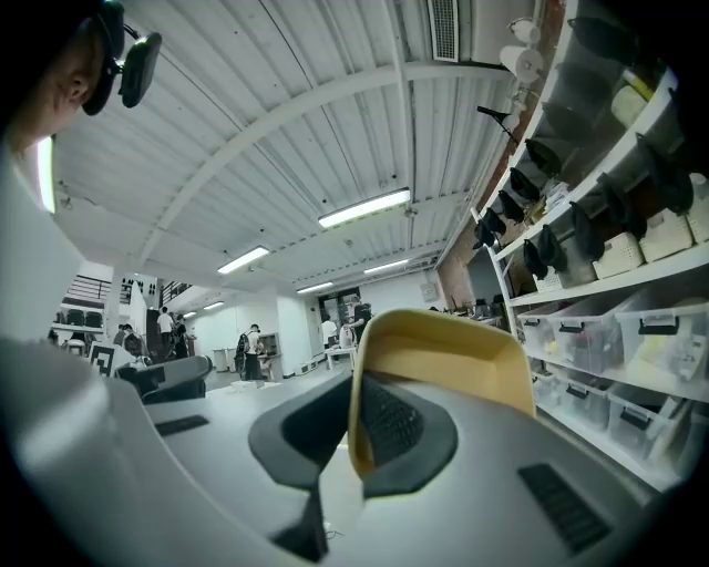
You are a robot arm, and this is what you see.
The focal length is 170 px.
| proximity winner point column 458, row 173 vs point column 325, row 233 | Point column 458, row 173 |
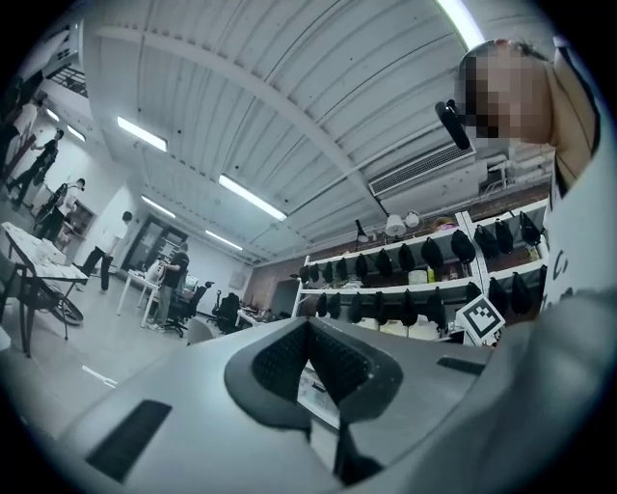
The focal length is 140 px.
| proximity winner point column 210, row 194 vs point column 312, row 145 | Point column 312, row 145 |
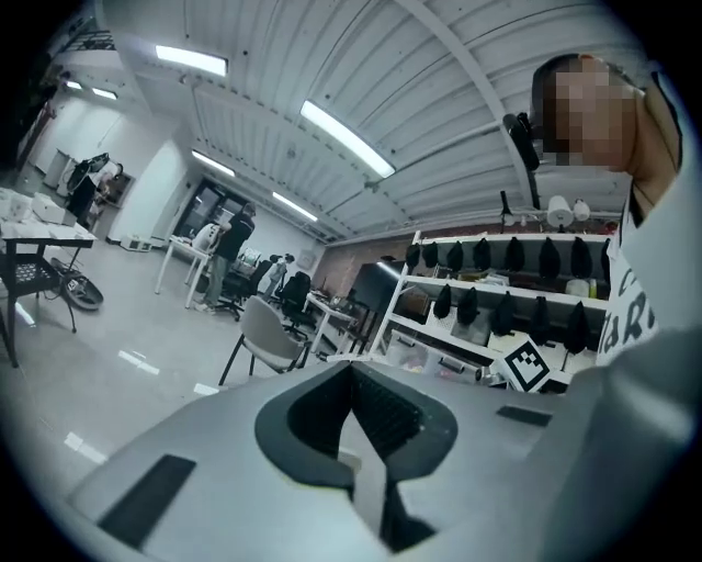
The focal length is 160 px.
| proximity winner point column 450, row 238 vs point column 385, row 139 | Point column 450, row 238 |
